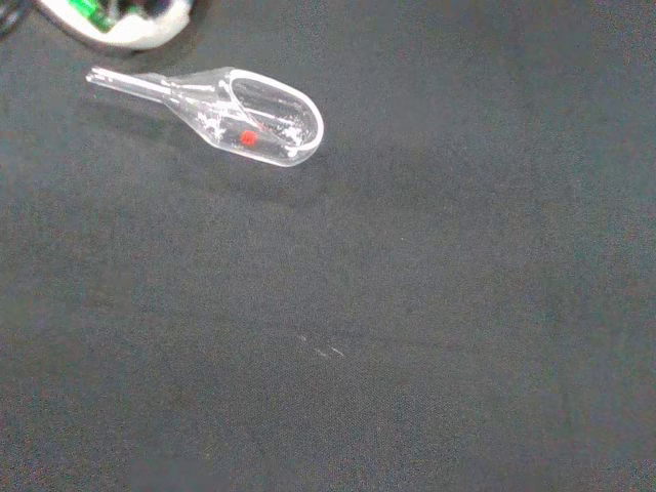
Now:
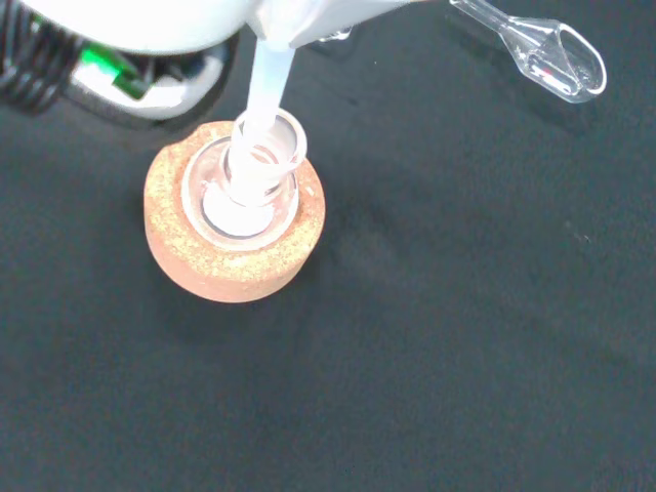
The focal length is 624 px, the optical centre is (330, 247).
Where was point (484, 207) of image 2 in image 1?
[172, 357]
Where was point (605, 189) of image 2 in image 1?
[355, 270]
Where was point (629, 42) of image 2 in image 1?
[361, 67]
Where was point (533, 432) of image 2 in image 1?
out of view
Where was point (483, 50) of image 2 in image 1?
[152, 131]
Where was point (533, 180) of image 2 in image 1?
[247, 291]
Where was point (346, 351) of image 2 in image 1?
out of view
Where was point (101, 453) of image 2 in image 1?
out of view
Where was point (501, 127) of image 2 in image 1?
[190, 229]
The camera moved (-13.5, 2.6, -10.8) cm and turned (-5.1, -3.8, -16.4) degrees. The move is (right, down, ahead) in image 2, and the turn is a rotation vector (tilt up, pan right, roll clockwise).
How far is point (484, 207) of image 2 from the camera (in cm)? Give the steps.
Same point in image 1: (172, 357)
Lens distortion: small
Corrected for the turn = (172, 357) rotated by (5.1, 3.8, 16.4) degrees = (200, 258)
Parallax in x = 200 − 484 = -284 px
Pixels from centre = 200 − 330 = -130 px
Depth = (focal length × move right − pixels from centre × move ahead) ÷ parallax = (624 × (-13.5) − (-130) × (-10.8)) ÷ (-284) = (-8424 − 1404) ÷ (-284) = -9828 ÷ (-284) = 34.6 cm
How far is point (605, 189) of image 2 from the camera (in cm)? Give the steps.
Same point in image 1: (355, 270)
Lens distortion: small
Corrected for the turn = (355, 270) rotated by (5.1, 3.8, 16.4) degrees = (396, 227)
Parallax in x = 396 − 605 = -209 px
Pixels from centre = 396 − 330 = 66 px
Depth = (focal length × move right − pixels from centre × move ahead) ÷ parallax = (624 × (-13.5) − 66 × (-10.8)) ÷ (-209) = (-8424 − (-712.8)) ÷ (-209) = -7711.2 ÷ (-209) = 36.9 cm
